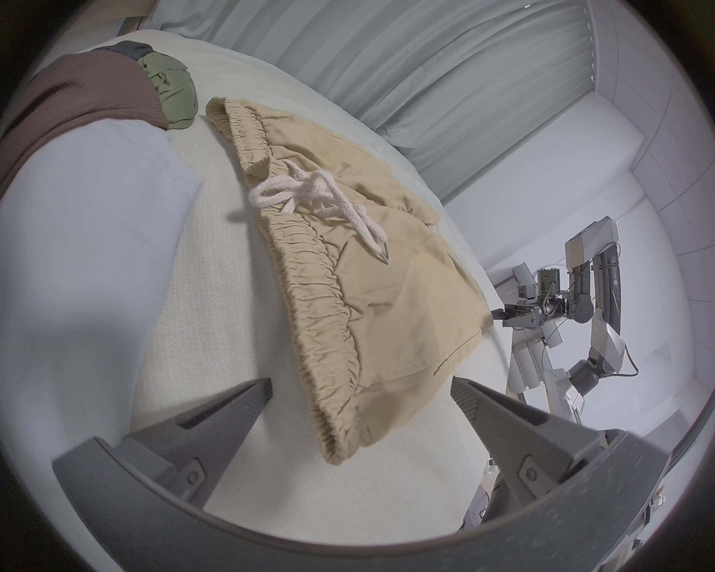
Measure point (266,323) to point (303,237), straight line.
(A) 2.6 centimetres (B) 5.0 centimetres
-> (B) 5.0 centimetres
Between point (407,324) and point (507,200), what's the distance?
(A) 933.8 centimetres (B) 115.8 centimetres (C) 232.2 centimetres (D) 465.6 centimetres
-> (C) 232.2 centimetres
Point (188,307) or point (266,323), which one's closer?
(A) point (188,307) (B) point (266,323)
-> (A) point (188,307)
